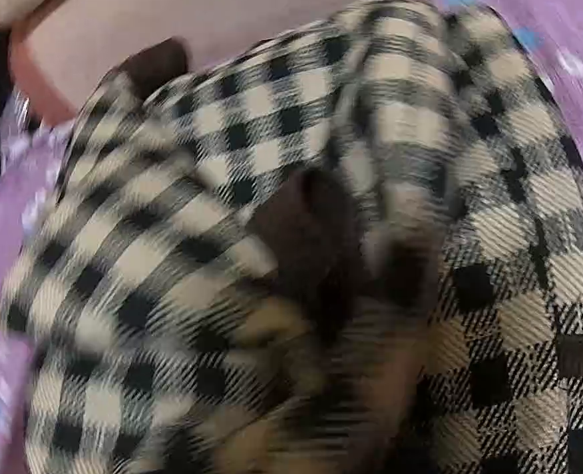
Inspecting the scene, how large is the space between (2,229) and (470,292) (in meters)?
0.527

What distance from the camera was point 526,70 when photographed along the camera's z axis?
0.140 metres

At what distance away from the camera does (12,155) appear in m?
0.517

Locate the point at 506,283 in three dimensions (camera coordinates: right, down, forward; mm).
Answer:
(66, 11, 114)

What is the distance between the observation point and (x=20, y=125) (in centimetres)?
52.8

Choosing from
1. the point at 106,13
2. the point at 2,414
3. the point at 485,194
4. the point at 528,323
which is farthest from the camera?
the point at 106,13

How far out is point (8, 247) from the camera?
408 mm

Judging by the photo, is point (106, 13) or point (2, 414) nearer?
point (2, 414)

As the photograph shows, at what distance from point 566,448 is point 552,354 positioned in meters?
0.028

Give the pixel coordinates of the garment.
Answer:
(289, 271)

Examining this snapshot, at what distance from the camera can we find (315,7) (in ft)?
1.160

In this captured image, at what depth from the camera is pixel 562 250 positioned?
0.365 ft

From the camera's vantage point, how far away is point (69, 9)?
371 mm

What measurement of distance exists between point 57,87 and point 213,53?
0.217m

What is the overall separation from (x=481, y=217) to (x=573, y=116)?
0.111 m

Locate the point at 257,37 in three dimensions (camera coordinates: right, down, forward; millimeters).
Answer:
(-33, -207, 386)

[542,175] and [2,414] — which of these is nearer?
[542,175]

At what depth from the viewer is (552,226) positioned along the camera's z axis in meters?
0.115
